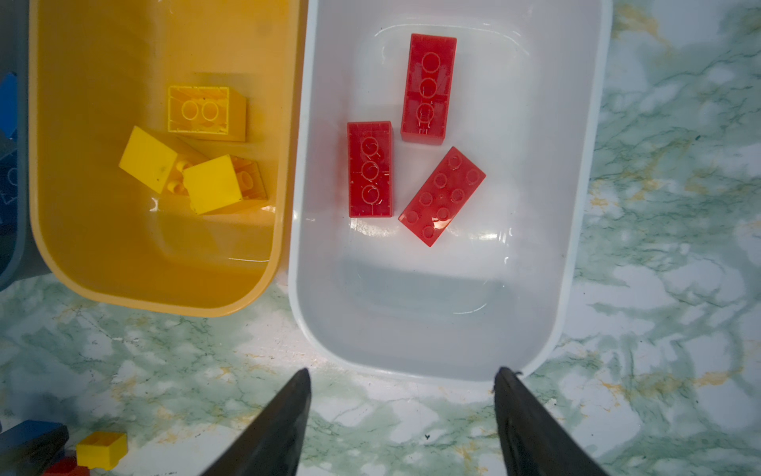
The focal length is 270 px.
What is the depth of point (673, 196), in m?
0.204
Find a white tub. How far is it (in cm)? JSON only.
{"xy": [412, 329], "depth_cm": 21.0}
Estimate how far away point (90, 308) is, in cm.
24.2
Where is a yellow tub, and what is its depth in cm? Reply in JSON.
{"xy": [102, 247], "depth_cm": 19.3}
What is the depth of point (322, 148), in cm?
17.2
